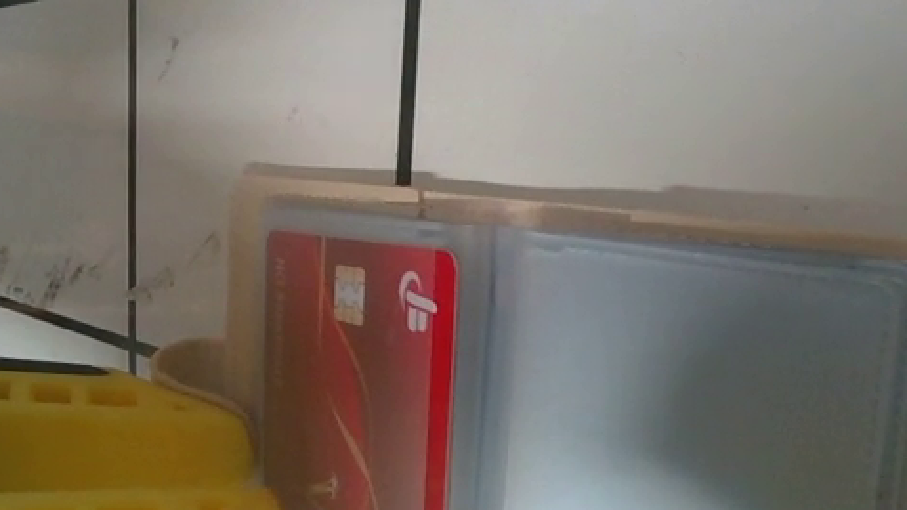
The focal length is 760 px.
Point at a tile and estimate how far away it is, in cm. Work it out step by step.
Pixel: (52, 52)
Edge pixels: (54, 0), (54, 310)
Size in pixels = 310 − 0 = 310 px
True size ≈ 9.4 cm
Depth = focal length × true size ÷ size in pixels = 760 × 9.4 ÷ 310 = 23.0 cm
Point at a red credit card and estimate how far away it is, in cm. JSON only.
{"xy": [361, 314], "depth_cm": 14.2}
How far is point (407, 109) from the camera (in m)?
0.145
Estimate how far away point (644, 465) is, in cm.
11.3
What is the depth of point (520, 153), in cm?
13.1
